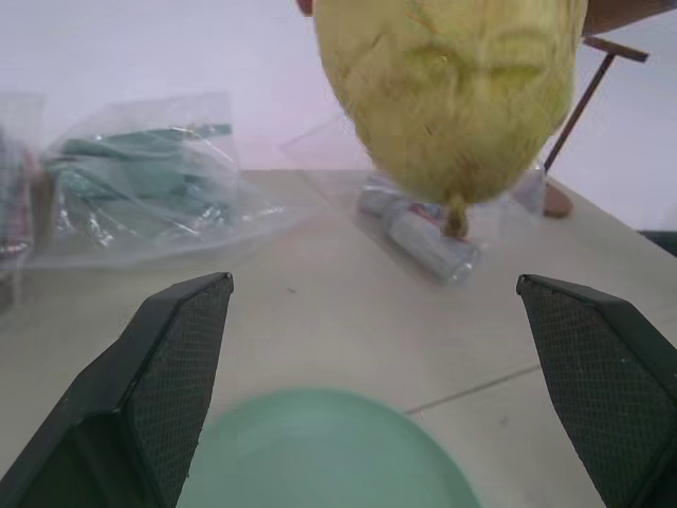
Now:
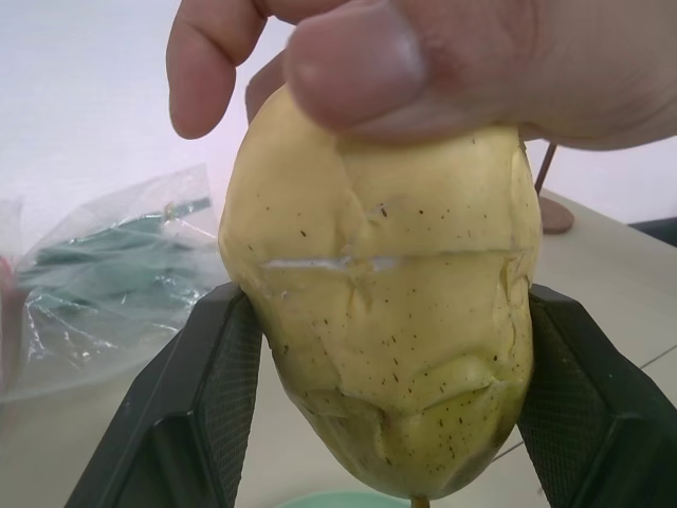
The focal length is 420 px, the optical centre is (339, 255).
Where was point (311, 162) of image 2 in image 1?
out of view
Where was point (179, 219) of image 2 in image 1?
[200, 138]
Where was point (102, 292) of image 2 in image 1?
[127, 186]
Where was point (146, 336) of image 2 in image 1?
[164, 234]
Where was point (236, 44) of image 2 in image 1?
out of view
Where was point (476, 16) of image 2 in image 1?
out of view
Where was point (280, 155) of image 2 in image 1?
out of view
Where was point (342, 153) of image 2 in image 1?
out of view
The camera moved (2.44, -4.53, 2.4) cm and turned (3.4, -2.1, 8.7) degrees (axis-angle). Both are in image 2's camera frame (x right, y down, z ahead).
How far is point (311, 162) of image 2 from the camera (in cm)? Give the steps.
Match in image 1: out of view, so can't triangulate
Estimated depth ≈ 6.7 cm
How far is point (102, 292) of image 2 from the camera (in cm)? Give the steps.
Match in image 1: (127, 186)
Lens distortion: small
With the camera's turn undone = (127, 186) rotated by (-3.4, 2.1, -8.7) degrees = (141, 243)
Disparity in y = 243 - 292 = -49 px
Pixels from centre = 243 - 255 = -12 px
Depth = (focal length × move down - pixels from centre × move ahead) / disparity = (420 × (-4.53) - (-12) × 2.4) / (-49) = (-1902.6 - (-28.8)) / (-49) = -1873.8 / (-49) = 38.2 cm
